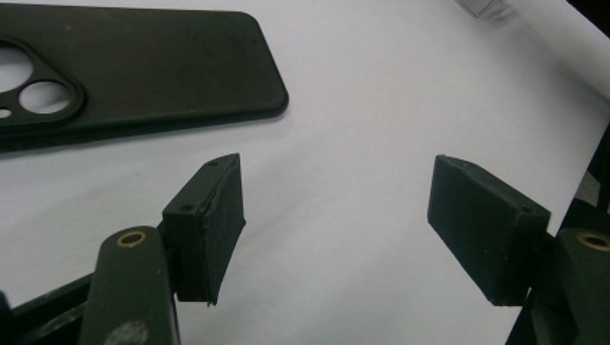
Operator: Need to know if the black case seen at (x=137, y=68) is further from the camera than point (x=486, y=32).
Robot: No.
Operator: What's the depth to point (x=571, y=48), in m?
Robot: About 0.37m from the camera.
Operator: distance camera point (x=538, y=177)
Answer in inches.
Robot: It's roughly 10in from the lens.
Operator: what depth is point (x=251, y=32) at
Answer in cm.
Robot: Somewhere near 19cm.
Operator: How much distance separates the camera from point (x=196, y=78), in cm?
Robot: Point (x=196, y=78) sits about 17cm away.
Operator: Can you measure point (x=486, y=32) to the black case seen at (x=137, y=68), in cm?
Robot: approx 33cm
